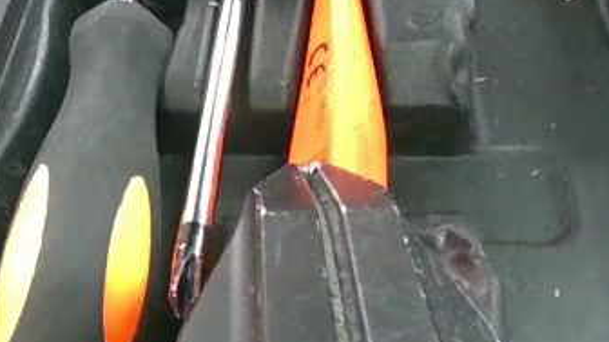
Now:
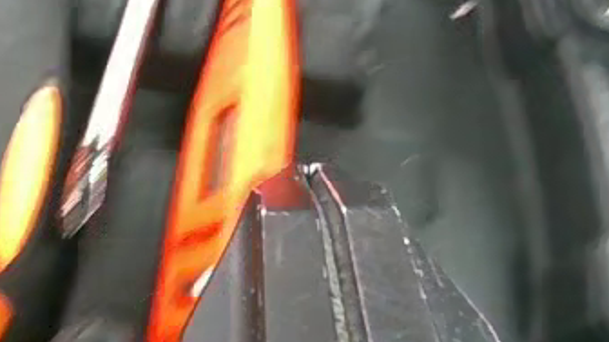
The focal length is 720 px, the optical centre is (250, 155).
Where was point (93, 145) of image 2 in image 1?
[191, 225]
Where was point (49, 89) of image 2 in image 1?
[139, 180]
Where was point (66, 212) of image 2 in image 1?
[175, 295]
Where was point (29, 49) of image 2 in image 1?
[119, 142]
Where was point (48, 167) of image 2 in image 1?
[150, 256]
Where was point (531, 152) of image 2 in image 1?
out of view
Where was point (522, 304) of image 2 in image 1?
out of view
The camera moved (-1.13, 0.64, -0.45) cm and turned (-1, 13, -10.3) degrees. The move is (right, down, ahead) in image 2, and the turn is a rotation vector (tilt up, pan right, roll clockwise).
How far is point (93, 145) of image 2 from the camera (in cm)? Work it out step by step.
Same point in image 1: (191, 225)
Lens distortion: small
Without the rotation = (191, 225) rotated by (1, -13, 10.3) degrees = (10, 188)
Disparity in x = 10 - 93 = -83 px
Pixels from centre = 10 - 250 = -240 px
Depth = (focal length · move right - pixels from centre · move ahead) / disparity = (720 · (-1.13) - (-240) · (-0.45)) / (-83) = (-813.6 - 108) / (-83) = -921.6 / (-83) = 11.1 cm
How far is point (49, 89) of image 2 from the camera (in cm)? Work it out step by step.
Same point in image 1: (139, 180)
Lens distortion: small
Without the rotation = (139, 180) rotated by (1, -13, 10.3) degrees = (-38, 132)
Disparity in x = -38 - 49 = -87 px
Pixels from centre = -38 - 250 = -288 px
Depth = (focal length · move right - pixels from centre · move ahead) / disparity = (720 · (-1.13) - (-288) · (-0.45)) / (-87) = (-813.6 - 129.6) / (-87) = -943.2 / (-87) = 10.8 cm
